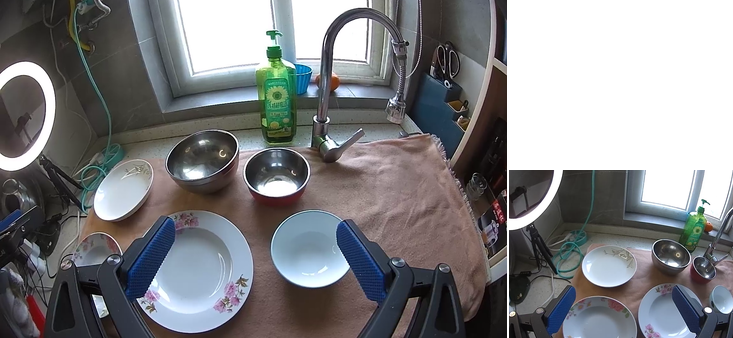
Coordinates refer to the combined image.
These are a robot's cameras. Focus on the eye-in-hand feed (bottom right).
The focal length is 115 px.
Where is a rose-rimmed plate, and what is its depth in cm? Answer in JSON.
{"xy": [599, 329], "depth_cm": 23.8}
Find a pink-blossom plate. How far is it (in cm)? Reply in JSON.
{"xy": [665, 317], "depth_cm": 26.6}
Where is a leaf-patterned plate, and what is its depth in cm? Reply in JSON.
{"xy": [609, 266], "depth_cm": 39.5}
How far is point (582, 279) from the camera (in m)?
0.34
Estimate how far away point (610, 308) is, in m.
0.27
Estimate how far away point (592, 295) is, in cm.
31.1
